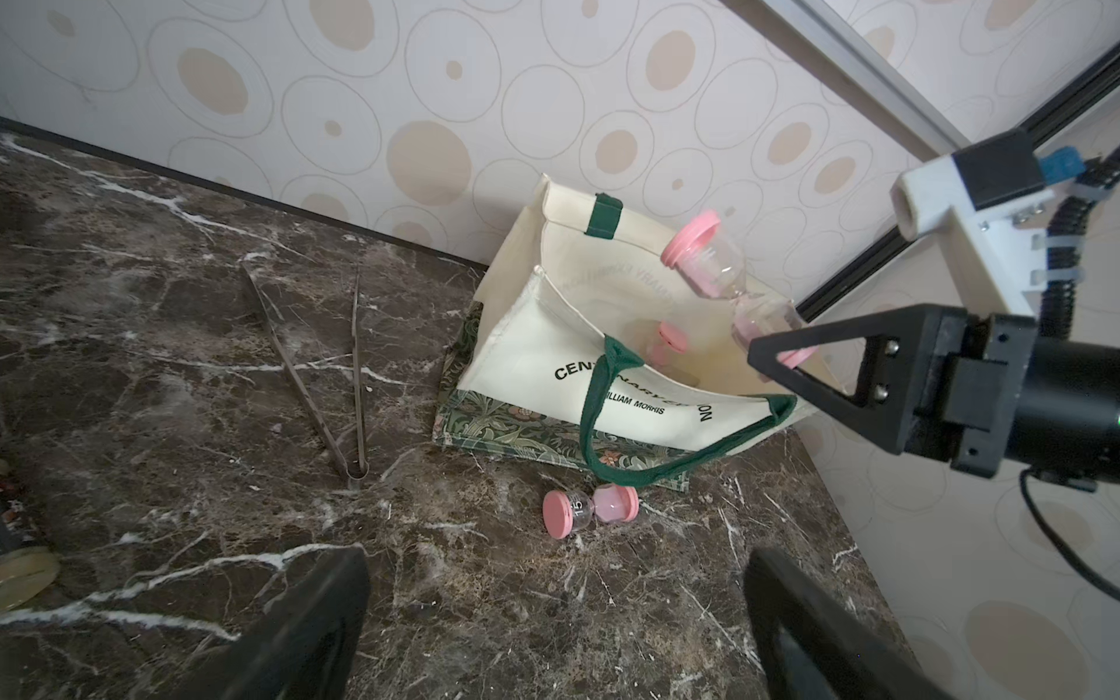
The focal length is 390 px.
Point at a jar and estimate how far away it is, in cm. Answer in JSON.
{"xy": [569, 508], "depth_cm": 38.1}
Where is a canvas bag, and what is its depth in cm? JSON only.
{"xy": [581, 256], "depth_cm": 39.9}
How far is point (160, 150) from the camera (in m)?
0.45
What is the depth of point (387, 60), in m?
0.42
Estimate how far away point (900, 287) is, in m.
0.70
